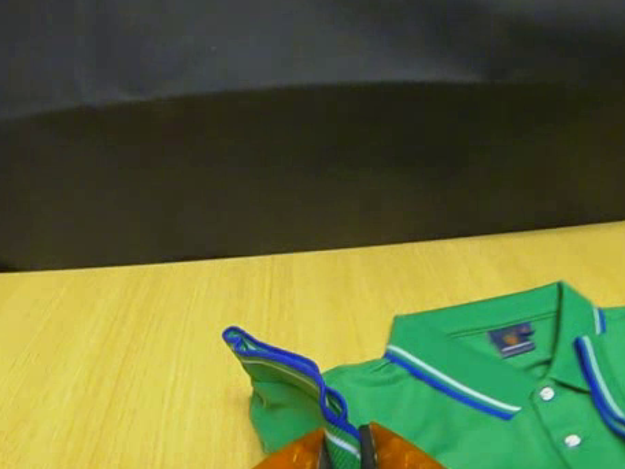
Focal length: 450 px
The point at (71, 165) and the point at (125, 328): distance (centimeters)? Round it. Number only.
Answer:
14
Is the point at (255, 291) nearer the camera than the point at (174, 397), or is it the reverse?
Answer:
point at (174, 397)
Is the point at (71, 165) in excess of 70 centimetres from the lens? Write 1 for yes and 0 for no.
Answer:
0
